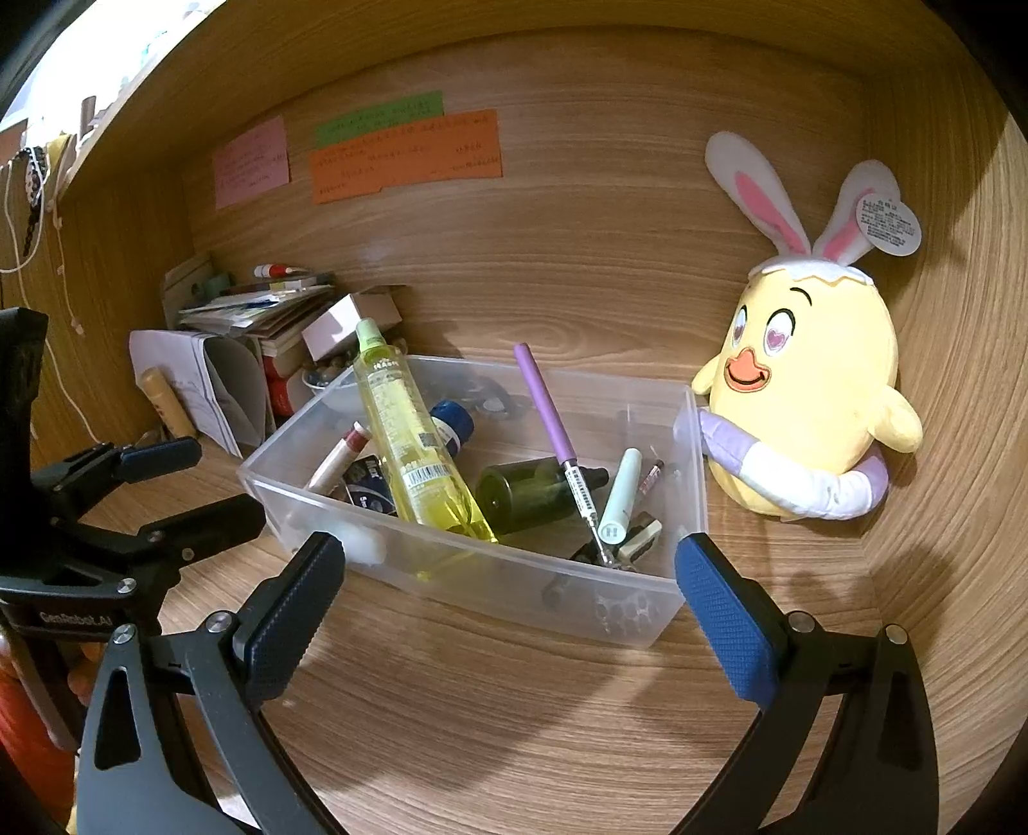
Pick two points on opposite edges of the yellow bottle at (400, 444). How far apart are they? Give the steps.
Physical size ≈ 4.0 cm
Edge pixels: (379, 455), (434, 427)
Apparent size = √((434 − 379)² + (455 − 427)²) = 62 px
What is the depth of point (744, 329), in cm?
22.1
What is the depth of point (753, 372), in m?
0.20
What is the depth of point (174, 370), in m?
0.31
